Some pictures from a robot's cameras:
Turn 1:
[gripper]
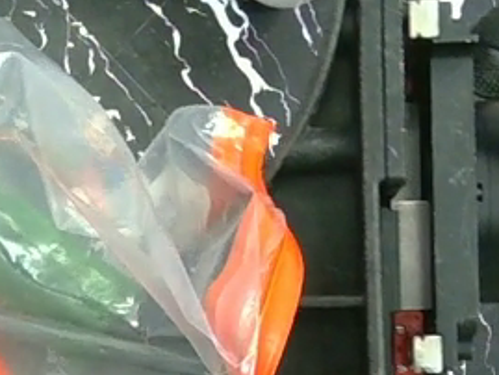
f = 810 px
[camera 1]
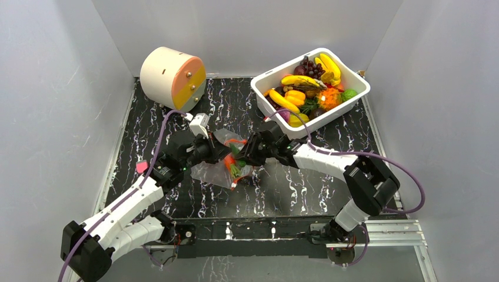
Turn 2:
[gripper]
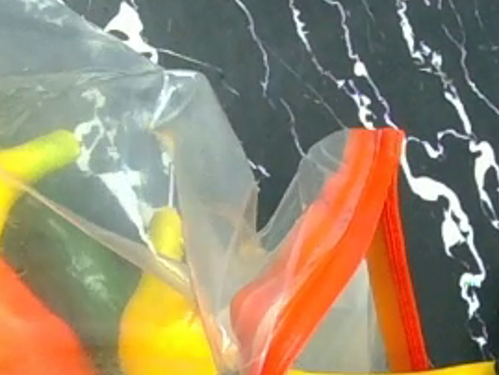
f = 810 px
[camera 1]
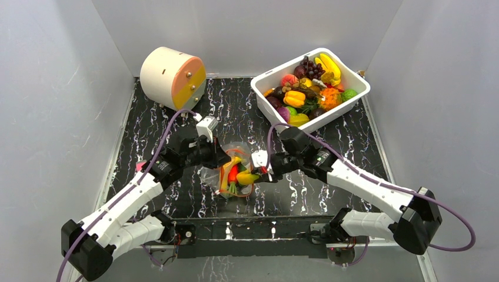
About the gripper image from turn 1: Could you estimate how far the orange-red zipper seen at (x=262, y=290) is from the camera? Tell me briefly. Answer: Depth: 123 millimetres.
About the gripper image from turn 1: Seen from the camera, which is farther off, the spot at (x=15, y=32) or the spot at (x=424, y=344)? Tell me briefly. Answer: Probably the spot at (x=15, y=32).
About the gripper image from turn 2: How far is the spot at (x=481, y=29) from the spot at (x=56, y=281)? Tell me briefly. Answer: Around 293 millimetres, point to point.
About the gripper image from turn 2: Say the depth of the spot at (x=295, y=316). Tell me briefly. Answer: The depth is 123 millimetres.
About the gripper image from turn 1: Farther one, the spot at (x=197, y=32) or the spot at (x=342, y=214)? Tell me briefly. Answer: The spot at (x=197, y=32) is the farther one.
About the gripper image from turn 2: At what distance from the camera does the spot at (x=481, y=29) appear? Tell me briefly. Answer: Approximately 457 millimetres.
